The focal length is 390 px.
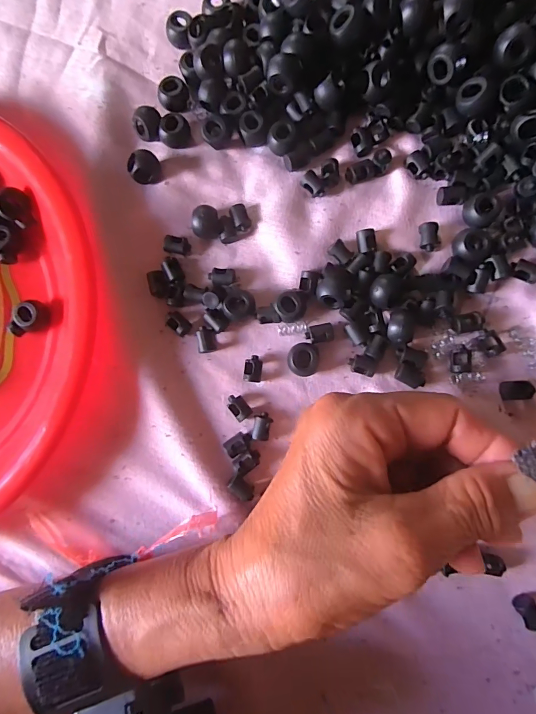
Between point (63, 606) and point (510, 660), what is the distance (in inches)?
8.38

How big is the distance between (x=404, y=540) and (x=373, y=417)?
1.65 inches

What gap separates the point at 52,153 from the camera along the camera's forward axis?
21.4cm

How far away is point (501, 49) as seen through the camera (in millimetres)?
198

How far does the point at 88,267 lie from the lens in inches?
7.95

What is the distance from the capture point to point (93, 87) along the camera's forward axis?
0.23 meters

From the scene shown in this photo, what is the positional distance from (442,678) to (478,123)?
0.29 metres

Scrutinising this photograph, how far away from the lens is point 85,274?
0.20 metres

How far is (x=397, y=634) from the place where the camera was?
0.668 feet

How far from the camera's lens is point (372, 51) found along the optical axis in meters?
0.21

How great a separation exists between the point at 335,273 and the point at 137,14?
0.674ft

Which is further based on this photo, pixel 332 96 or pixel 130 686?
pixel 332 96

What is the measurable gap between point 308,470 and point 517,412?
134 mm

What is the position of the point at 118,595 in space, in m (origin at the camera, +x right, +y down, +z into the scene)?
(-0.059, 0.094, 0.153)

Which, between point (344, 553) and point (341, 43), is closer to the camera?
point (344, 553)

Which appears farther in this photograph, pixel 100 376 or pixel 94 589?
pixel 100 376

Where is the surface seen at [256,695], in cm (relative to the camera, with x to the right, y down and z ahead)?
(-0.6, 17.2, 20.1)

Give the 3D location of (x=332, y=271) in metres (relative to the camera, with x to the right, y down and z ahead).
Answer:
(0.035, -0.047, 0.213)

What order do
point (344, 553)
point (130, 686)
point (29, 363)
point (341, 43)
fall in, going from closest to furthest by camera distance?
point (344, 553)
point (130, 686)
point (341, 43)
point (29, 363)

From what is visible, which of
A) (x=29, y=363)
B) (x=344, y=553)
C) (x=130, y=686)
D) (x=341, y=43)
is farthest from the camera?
(x=29, y=363)

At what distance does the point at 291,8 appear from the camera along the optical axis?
0.662ft

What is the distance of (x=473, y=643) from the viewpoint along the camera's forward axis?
0.664ft

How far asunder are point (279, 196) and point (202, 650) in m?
0.21
